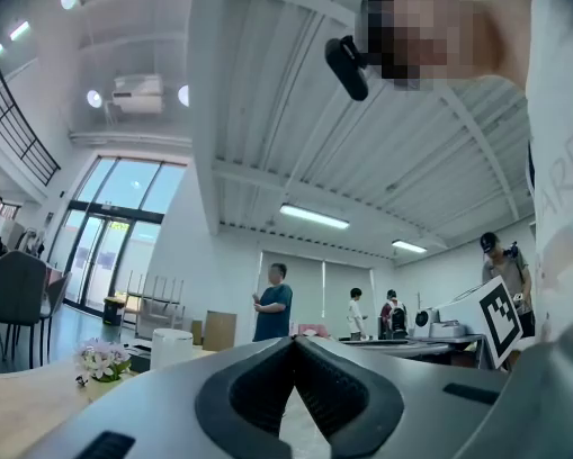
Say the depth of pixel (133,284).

Depth: 2.73 metres.

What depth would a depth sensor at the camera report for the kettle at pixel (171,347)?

Its depth is about 0.37 metres.

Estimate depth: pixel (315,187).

2.62 metres or so.

